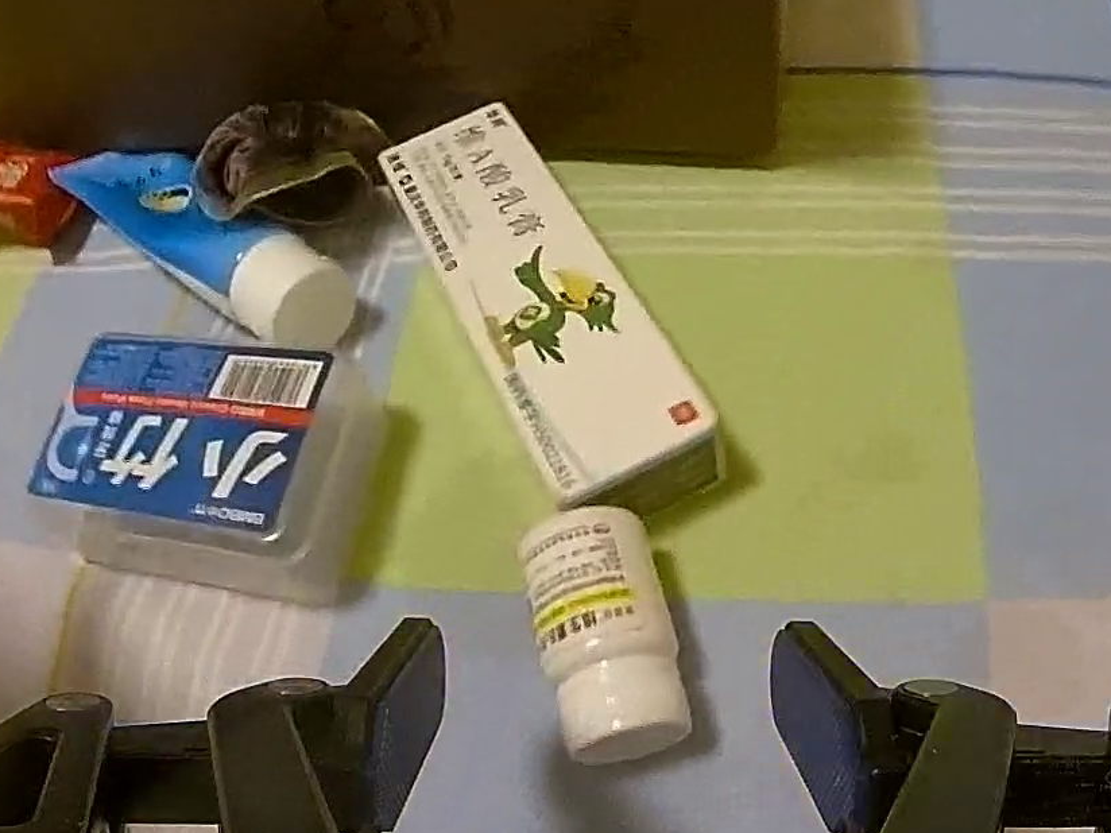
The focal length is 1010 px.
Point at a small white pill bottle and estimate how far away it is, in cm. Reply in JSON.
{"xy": [603, 627], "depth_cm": 19.1}
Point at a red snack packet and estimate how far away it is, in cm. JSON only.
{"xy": [3, 189], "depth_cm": 30.0}
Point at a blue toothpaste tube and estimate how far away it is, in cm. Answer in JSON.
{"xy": [251, 268], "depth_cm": 25.3}
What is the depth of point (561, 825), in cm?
19.5
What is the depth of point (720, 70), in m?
0.256
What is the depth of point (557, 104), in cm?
27.6
